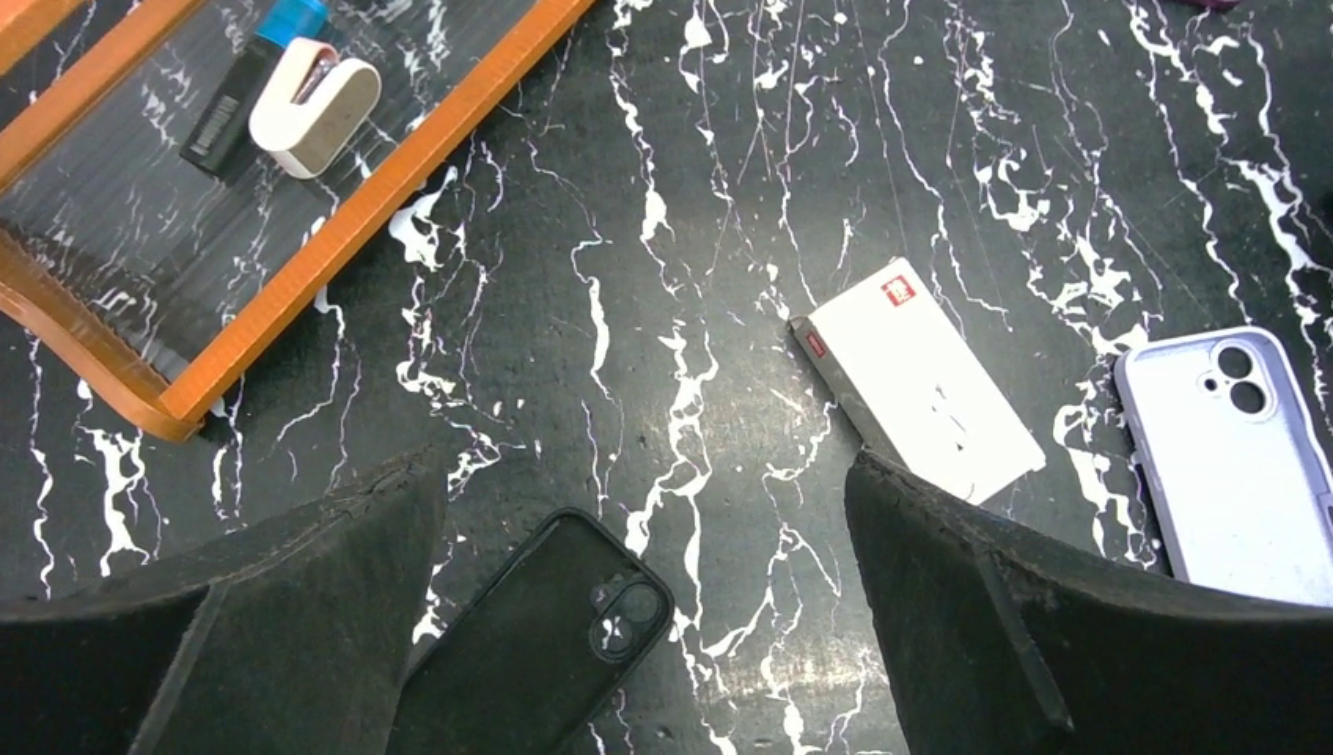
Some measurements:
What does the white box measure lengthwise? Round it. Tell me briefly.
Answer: around 11 centimetres
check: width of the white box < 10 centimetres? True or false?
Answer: True
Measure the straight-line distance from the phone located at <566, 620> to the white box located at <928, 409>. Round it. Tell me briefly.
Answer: About 19 centimetres apart.
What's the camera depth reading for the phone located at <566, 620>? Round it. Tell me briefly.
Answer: 32 centimetres or so.
